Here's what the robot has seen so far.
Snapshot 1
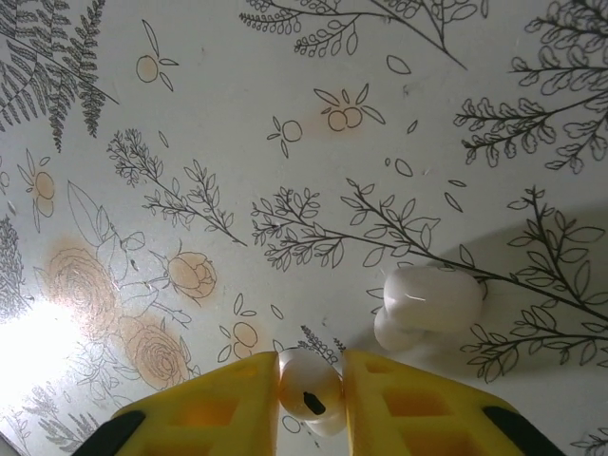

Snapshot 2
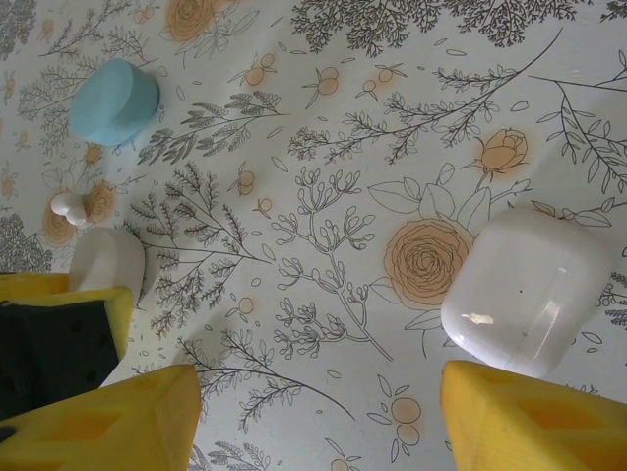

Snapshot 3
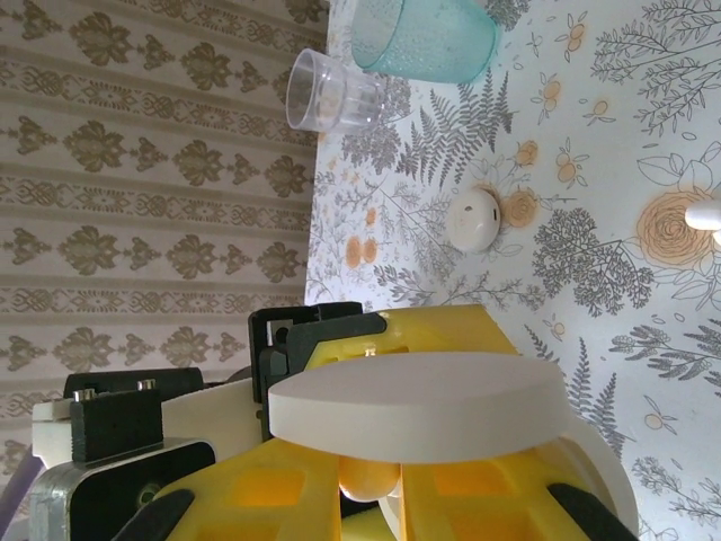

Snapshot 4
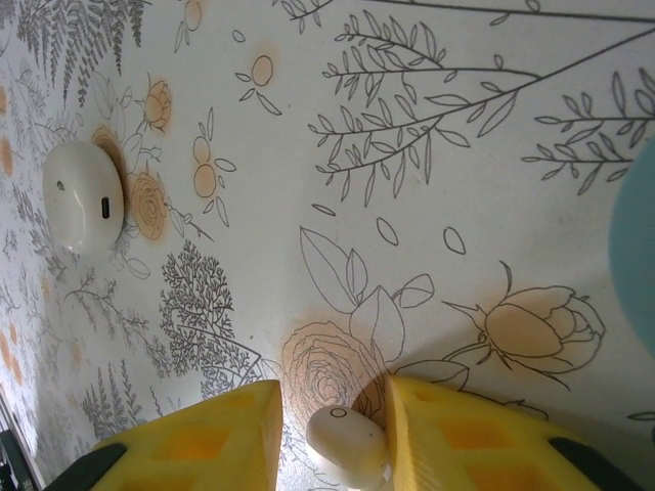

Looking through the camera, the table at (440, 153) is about 7.9 cm away.
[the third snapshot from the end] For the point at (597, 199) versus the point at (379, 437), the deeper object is the point at (379, 437).
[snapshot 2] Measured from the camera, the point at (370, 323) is 17.8 cm away.
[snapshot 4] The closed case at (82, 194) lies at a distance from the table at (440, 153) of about 14.3 cm.
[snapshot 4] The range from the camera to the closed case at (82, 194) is 15.7 cm.
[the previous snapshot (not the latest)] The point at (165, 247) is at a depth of 65.0 cm.
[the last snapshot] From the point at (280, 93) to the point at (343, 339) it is 6.6 cm.
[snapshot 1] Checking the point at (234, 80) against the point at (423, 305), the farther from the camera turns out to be the point at (234, 80).
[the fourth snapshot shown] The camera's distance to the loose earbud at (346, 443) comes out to 9.1 cm.
